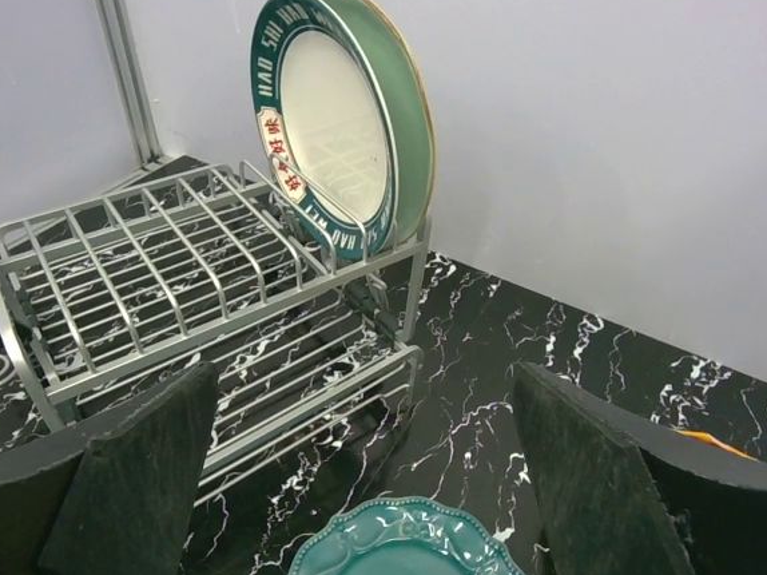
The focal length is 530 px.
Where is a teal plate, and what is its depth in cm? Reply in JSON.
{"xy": [397, 559], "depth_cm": 43.6}
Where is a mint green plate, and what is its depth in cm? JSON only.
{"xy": [380, 38], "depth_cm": 33.0}
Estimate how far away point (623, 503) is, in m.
0.09
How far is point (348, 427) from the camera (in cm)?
53.9
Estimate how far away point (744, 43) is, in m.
0.45
